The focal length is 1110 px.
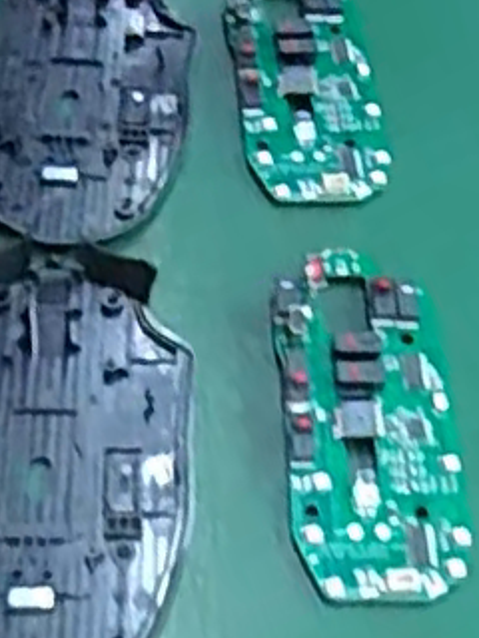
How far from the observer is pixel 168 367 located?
30.4 cm

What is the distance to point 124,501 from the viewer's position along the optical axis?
11.19 inches

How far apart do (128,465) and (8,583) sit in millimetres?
41

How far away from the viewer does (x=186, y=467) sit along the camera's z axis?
0.29 m

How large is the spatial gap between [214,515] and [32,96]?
0.14 m

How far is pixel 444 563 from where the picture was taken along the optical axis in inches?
11.14

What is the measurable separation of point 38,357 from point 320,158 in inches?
4.26

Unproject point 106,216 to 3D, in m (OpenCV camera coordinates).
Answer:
(-0.039, -0.030, 0.326)

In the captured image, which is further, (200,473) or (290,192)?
(290,192)

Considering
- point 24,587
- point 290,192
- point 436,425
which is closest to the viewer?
point 24,587

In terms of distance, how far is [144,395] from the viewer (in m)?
0.30

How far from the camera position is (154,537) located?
28.0cm

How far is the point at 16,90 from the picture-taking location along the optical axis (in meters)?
0.34

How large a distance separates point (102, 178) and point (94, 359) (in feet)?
0.20

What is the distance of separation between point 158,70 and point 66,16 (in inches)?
1.49

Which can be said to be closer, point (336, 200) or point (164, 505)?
point (164, 505)

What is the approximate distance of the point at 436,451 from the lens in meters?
0.30

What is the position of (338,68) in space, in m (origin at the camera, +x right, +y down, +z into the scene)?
(0.033, -0.082, 0.361)

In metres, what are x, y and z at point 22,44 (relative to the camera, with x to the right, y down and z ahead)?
(-0.071, -0.090, 0.355)

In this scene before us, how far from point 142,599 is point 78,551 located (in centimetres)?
1.9

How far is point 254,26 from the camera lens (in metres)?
0.36

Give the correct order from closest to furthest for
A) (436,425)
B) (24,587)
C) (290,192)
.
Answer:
(24,587) < (436,425) < (290,192)

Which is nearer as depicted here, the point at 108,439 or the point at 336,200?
the point at 108,439
